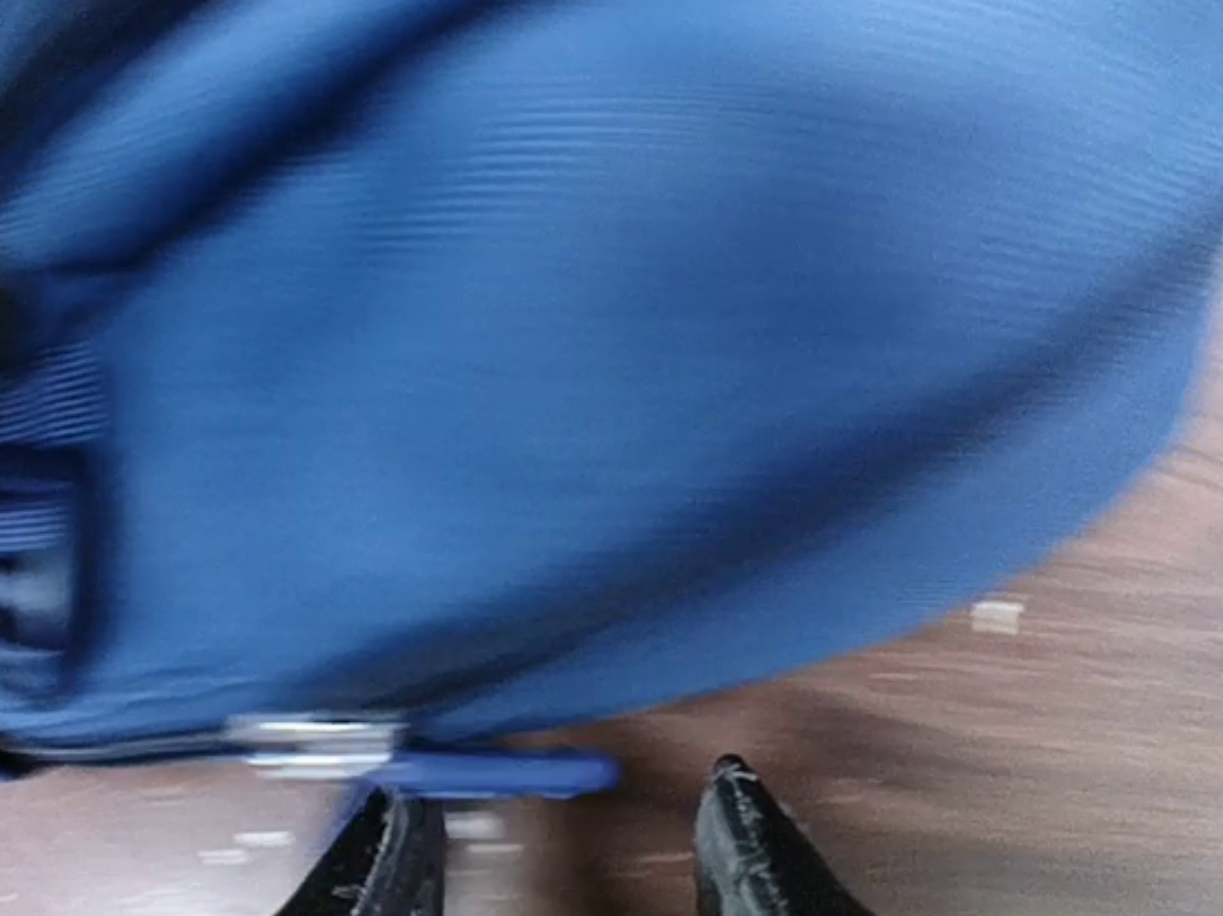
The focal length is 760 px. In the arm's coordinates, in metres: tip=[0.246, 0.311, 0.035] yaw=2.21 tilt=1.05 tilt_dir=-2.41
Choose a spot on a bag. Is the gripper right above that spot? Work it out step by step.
Bag: at (472, 303)
Spot straight below the gripper: (568, 793)
Gap right in the picture: about 0.003 m
Gap up in the picture: about 0.033 m
Picture right, in the arm's axes = (cos(yaw), sin(yaw)) = (cos(2.21), sin(2.21)) = (-0.597, 0.803)
Picture up, in the arm's axes = (-sin(yaw), cos(yaw)) = (-0.803, -0.597)
Move = gap right * picture right + gap up * picture up = 0.003 * (-0.597, 0.803) + 0.033 * (-0.803, -0.597) = (-0.028, -0.017) m
Target = tip + move = (0.246, 0.311) + (-0.028, -0.017) = (0.218, 0.294) m
Length of the move = sqrt((-0.028)^2 + (-0.017)^2) = 0.033 m
Lined up (within 0.02 m)? 0.033 >= 0.02, so no
